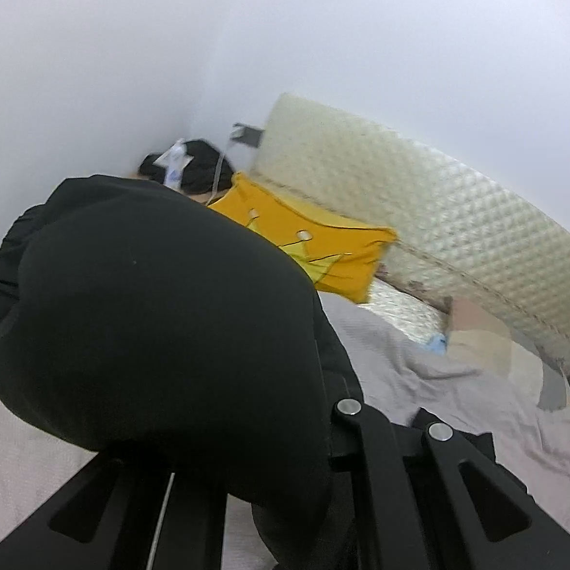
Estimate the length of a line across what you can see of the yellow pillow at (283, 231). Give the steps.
Real span ≈ 57.1 cm
Edge pixels: (210, 204), (377, 267)
Span in pixels = sqrt((377 - 210)^2 + (267 - 204)^2) = 178 px
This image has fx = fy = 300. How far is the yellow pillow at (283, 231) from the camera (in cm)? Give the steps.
Depth = focal length * real span / span in pixels = 300 * 57.1 / 178 = 96.2 cm
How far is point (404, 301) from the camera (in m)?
0.95
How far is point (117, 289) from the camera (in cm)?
6.1
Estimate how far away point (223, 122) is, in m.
1.19
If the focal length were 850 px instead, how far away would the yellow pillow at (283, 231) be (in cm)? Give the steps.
Depth = focal length * real span / span in pixels = 850 * 57.1 / 178 = 272.7 cm
